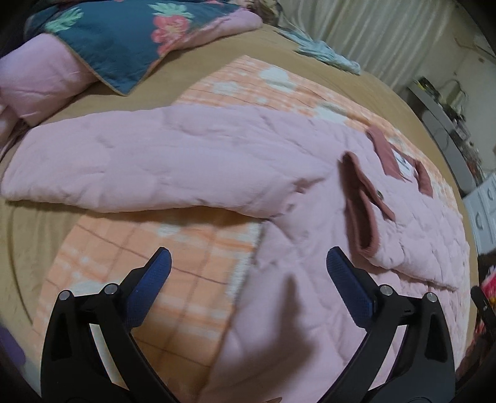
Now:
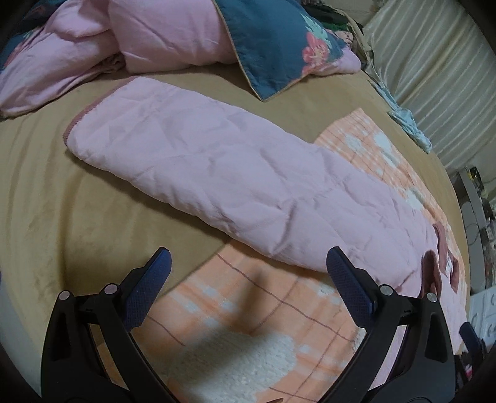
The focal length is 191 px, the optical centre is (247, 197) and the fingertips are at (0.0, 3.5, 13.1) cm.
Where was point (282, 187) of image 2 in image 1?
[108, 155]
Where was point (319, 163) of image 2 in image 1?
[157, 120]
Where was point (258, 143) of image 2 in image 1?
[97, 133]
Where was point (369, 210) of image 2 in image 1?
[212, 136]
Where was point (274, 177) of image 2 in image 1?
[103, 151]
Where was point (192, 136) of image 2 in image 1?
[53, 152]
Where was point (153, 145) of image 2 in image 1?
[34, 170]
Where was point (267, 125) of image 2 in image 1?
[112, 114]
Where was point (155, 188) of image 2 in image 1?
[35, 194]
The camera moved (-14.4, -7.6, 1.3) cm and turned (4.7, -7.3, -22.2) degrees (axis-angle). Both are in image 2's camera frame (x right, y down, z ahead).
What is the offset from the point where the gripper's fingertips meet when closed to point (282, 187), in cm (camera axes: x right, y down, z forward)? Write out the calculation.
In image 1: (108, 155)
Lens distortion: too large to triangulate
Depth by eye ≈ 17.2 cm
Right of the camera = (x - centre x) * depth / focal length = (282 - 247) * 17.2 / 191 = 3.2 cm
Down from the camera = (y - centre y) * depth / focal length = (187 - 197) * 17.2 / 191 = -0.9 cm
From the fingertips = (right, down, depth) - fingertips = (3.2, -0.9, 17.2) - (0.0, 3.5, 13.1) = (3.2, -4.4, 4.1) cm
If I closed now, would that point be between the fingertips? no
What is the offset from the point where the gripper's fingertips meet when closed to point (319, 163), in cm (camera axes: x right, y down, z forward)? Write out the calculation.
In image 1: (157, 120)
Lens distortion: too large to triangulate
Depth by eye ≈ 22.1 cm
Right of the camera ≈ 8.9 cm
Down from the camera ≈ -4.2 cm
From the fingertips = (right, down, depth) - fingertips = (8.9, -4.2, 22.1) - (0.0, 3.5, 13.1) = (8.9, -7.7, 9.0) cm
If I closed now, would that point be between the fingertips? no
